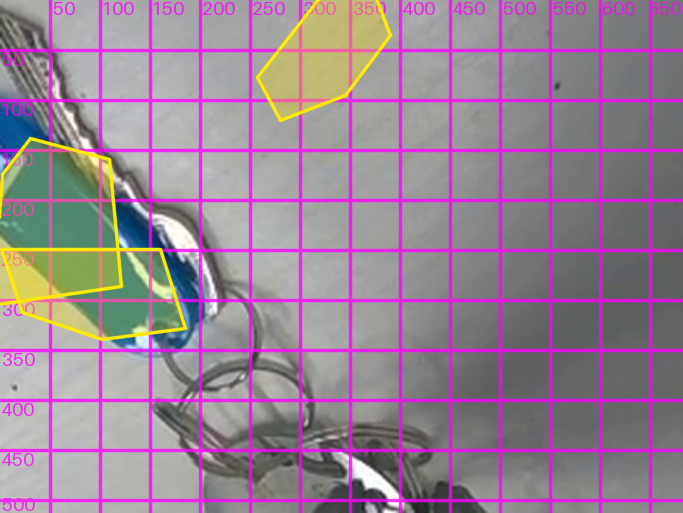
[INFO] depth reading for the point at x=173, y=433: 17.5 cm
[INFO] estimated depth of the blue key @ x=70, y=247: 15.5 cm
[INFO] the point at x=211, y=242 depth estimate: 15.1 cm
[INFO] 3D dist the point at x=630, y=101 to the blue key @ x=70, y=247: 8.8 cm
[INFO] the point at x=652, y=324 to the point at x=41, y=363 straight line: 11.0 cm
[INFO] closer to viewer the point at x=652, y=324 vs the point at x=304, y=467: the point at x=652, y=324
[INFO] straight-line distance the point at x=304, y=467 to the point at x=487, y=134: 7.1 cm
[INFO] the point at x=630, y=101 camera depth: 11.9 cm
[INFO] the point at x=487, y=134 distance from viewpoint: 12.7 cm
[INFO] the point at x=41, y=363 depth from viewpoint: 17.9 cm
